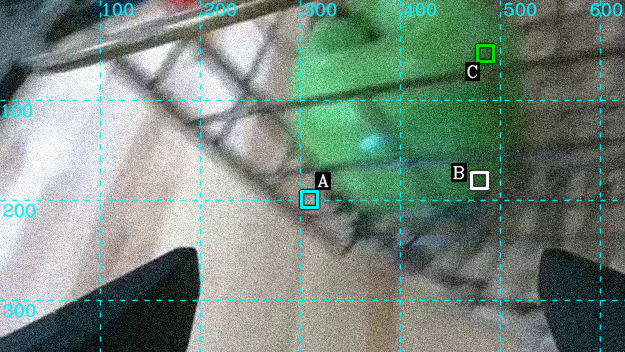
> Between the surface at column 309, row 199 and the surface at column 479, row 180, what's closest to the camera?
Should be the surface at column 479, row 180.
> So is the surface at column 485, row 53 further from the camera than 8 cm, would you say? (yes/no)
Yes
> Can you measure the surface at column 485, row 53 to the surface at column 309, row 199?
Around 11.4 cm, point to point.
